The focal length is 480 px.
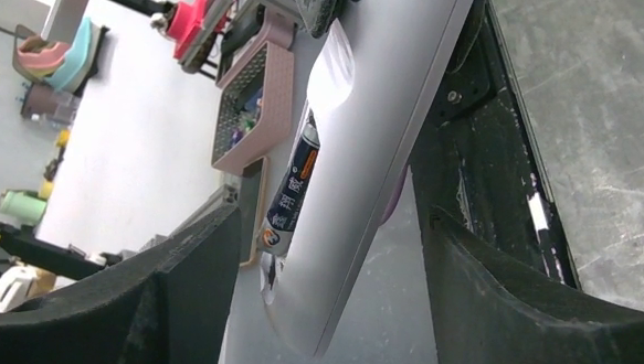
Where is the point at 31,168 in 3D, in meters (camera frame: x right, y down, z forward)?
(-1.680, -0.084, 2.851)

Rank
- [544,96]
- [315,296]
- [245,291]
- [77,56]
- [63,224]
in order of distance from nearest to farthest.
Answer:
[315,296] → [544,96] → [245,291] → [63,224] → [77,56]

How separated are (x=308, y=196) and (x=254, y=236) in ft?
1.959

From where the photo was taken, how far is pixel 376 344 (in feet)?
1.452

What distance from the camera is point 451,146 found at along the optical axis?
43.3 centimetres

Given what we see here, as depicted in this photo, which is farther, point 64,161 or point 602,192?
point 64,161

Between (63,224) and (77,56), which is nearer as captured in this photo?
(63,224)

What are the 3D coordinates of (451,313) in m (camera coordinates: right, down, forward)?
(0.028, 0.028, 0.103)

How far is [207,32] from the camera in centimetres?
137.1

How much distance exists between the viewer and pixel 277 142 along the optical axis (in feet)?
2.415

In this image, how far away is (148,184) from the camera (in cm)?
279.6

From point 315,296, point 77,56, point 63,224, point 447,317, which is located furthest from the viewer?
point 77,56

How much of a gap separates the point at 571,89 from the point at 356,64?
0.322 metres

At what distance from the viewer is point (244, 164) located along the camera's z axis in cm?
79.7

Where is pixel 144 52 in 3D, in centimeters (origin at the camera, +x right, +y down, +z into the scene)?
(-112.4, -82.5, 304.8)

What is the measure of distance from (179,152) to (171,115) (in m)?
0.251

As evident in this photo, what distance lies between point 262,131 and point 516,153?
16.61 inches

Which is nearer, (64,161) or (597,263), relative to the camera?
(597,263)

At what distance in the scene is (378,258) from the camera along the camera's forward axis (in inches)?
18.67

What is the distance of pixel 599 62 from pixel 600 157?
75 mm

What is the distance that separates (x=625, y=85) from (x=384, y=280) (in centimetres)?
26.1

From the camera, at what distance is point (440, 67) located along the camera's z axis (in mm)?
90

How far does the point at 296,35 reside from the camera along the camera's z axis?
0.812 metres
